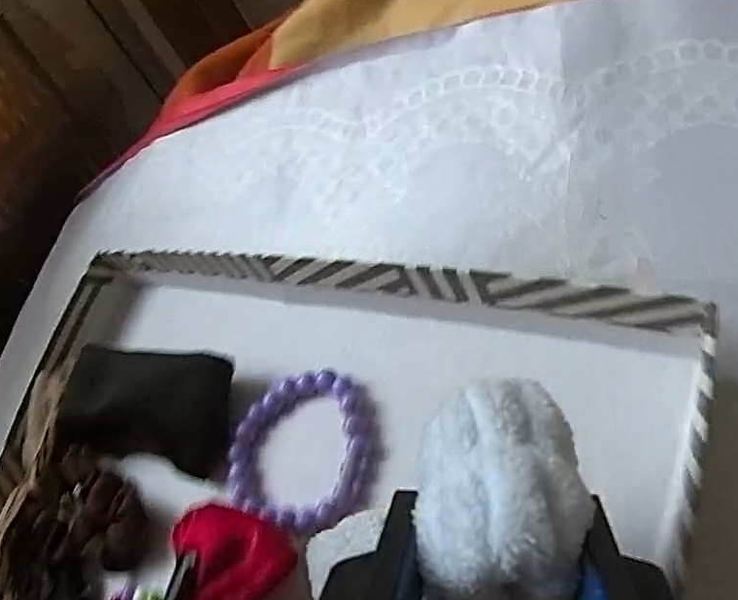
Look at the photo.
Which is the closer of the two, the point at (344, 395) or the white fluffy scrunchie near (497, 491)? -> white fluffy scrunchie near (497, 491)
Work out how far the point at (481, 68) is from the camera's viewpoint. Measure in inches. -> 10.2
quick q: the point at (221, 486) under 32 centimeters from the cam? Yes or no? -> yes
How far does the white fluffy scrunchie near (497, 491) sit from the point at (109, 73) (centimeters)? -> 67.8
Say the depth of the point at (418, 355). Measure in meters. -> 0.235
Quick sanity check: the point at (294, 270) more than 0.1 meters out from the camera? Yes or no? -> yes
